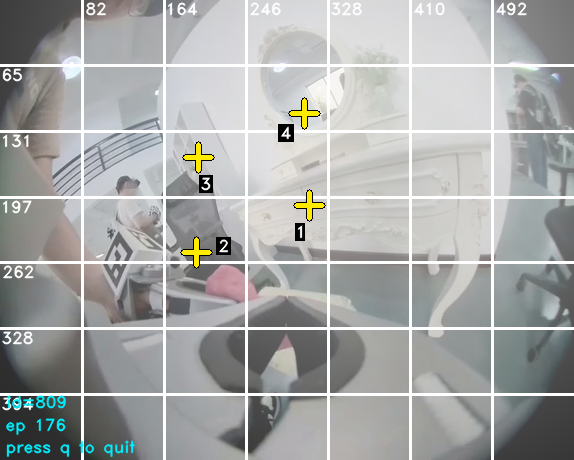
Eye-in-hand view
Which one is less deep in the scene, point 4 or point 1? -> point 1
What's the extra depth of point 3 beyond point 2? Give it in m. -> 0.294
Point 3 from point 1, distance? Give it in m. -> 1.472
